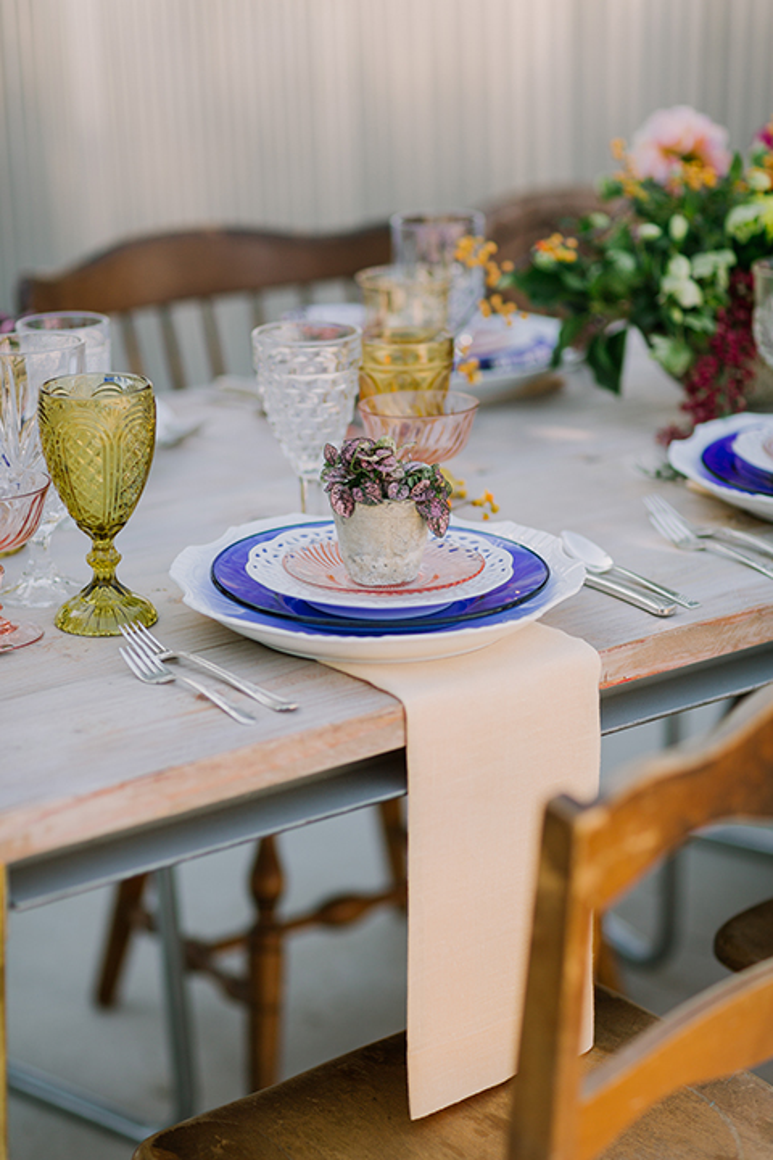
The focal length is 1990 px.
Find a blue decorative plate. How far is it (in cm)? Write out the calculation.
Location: (321, 619)
Edge pixels: (214, 584), (537, 593)
Apparent size = sqrt((537 - 214)^2 + (593 - 584)^2) = 323 px
Actual size ≈ 23.5 cm
Depth = focal length * actual size / apparent size = 1990 * 23.5 / 323 = 144.8 cm
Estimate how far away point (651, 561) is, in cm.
162.1
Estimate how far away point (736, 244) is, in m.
2.025
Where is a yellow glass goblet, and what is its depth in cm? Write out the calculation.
Location: (100, 484)
Edge pixels: (97, 374), (103, 635)
Apparent size = sqrt((103 - 97)^2 + (635 - 374)^2) = 261 px
Actual size ≈ 19.4 cm
Depth = focal length * actual size / apparent size = 1990 * 19.4 / 261 = 147.9 cm
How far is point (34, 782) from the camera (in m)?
1.264
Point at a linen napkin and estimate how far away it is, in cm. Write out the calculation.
Location: (482, 836)
Edge pixels: (438, 1107), (520, 629)
Apparent size = sqrt((520 - 438)^2 + (1107 - 629)^2) = 485 px
Actual size ≈ 34.0 cm
Depth = focal length * actual size / apparent size = 1990 * 34.0 / 485 = 139.5 cm
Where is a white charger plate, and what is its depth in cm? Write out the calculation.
Location: (376, 643)
Edge pixels: (189, 604), (582, 585)
Apparent size = sqrt((582 - 189)^2 + (604 - 585)^2) = 393 px
Actual size ≈ 27.7 cm
Depth = focal length * actual size / apparent size = 1990 * 27.7 / 393 = 140.3 cm
